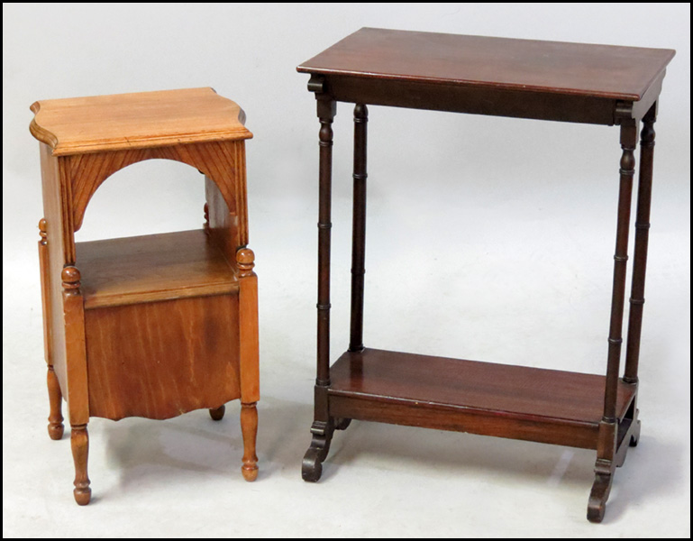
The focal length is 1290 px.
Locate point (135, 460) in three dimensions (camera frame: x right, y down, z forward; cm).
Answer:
(-64, 58, 393)

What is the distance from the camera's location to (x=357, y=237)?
402 cm

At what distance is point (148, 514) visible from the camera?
143 inches

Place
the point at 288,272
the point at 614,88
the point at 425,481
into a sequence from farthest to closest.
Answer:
the point at 288,272 → the point at 425,481 → the point at 614,88

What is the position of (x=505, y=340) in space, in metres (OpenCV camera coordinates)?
(0.58, 0.25, 4.71)

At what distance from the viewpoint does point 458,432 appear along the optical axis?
402 centimetres

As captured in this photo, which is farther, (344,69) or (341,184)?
(341,184)

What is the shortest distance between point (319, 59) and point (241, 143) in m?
0.31

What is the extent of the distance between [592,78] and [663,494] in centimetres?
125

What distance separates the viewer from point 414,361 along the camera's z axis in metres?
4.05

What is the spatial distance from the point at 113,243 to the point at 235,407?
73cm

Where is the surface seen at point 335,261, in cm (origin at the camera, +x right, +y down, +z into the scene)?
(-4, -4, 532)

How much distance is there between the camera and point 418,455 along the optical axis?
397 cm

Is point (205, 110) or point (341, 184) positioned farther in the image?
point (341, 184)

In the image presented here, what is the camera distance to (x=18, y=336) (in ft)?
15.5

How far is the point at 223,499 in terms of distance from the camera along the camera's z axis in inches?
146

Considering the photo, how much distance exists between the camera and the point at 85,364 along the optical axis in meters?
3.54

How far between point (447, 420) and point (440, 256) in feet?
5.24

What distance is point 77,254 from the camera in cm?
381

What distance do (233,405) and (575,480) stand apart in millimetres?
1161

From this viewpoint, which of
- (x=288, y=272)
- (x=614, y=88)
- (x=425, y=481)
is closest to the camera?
(x=614, y=88)

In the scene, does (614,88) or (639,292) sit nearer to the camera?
(614,88)

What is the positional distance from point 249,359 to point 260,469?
391 millimetres
